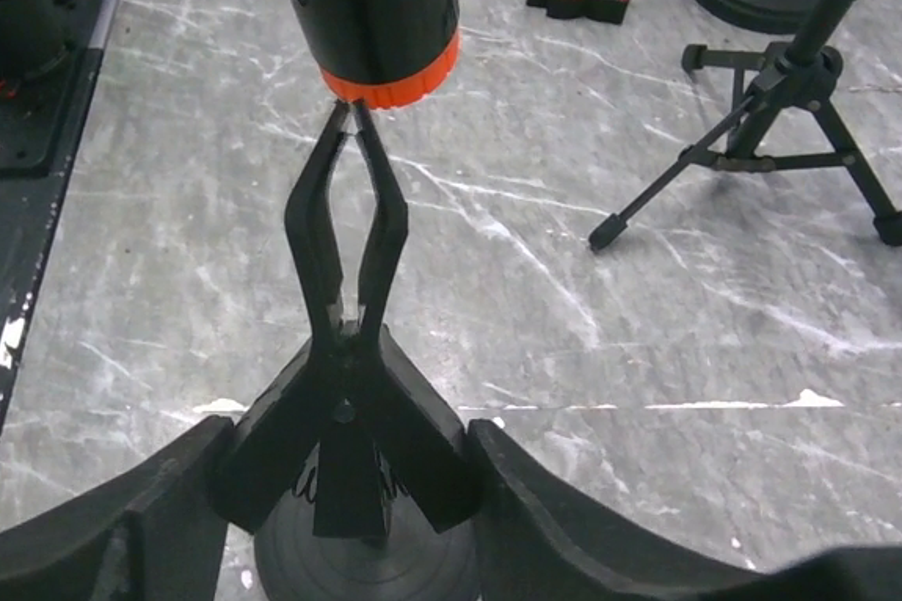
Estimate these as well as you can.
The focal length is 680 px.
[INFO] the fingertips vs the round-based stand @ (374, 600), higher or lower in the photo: higher
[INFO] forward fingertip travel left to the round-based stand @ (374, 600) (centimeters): 3
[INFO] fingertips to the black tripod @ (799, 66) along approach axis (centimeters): 24
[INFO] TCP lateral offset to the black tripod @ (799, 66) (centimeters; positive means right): +21
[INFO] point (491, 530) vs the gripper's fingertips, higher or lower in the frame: lower
